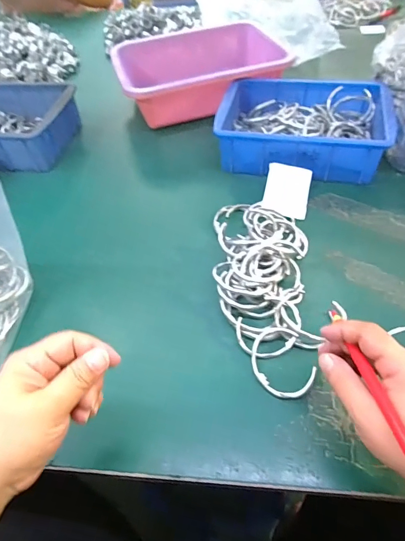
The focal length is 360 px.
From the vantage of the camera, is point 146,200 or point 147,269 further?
point 146,200

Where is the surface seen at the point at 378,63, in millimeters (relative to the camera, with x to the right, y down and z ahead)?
(279, -327, 571)

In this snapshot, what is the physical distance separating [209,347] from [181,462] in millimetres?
110

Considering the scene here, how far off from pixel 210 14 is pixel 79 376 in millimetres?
873

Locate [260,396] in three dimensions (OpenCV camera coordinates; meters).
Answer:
(0.054, 0.117, 0.336)

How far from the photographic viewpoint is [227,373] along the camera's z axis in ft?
1.16

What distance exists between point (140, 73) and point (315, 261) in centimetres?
55.8

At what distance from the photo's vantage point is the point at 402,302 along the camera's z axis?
0.39 metres

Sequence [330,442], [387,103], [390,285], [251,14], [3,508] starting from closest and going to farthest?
[3,508]
[330,442]
[390,285]
[387,103]
[251,14]

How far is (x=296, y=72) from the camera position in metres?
0.75

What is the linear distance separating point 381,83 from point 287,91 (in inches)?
5.58

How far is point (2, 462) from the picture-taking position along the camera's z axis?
0.704ft

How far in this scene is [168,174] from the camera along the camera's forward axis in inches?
23.21

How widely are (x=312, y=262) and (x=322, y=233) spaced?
0.05m

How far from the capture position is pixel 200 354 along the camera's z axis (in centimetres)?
37.2

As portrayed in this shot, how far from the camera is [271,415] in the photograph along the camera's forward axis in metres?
0.33

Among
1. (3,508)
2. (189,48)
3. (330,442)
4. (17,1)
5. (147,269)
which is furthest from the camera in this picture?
(17,1)

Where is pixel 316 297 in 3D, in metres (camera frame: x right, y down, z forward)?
(0.129, 0.030, 0.409)

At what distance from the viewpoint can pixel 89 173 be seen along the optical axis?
1.966 ft

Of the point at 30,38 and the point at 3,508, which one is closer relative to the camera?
the point at 3,508

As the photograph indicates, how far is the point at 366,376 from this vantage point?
0.856ft

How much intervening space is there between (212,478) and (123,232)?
1.079ft
